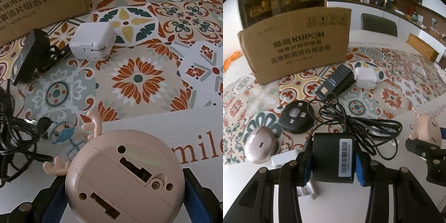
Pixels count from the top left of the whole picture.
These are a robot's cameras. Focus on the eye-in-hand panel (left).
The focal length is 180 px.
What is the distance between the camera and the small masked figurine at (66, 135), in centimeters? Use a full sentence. Along the camera's viewing axis, the small masked figurine at (66, 135) is 16.8 centimeters out.
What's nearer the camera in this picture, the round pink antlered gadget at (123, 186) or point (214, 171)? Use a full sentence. Between point (214, 171) and the round pink antlered gadget at (123, 186), the nearer to the camera turns out to be the round pink antlered gadget at (123, 186).
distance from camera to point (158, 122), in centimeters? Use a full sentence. Relative to the camera, point (158, 122) sits at a depth of 15.7 centimeters.
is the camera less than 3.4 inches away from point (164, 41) no
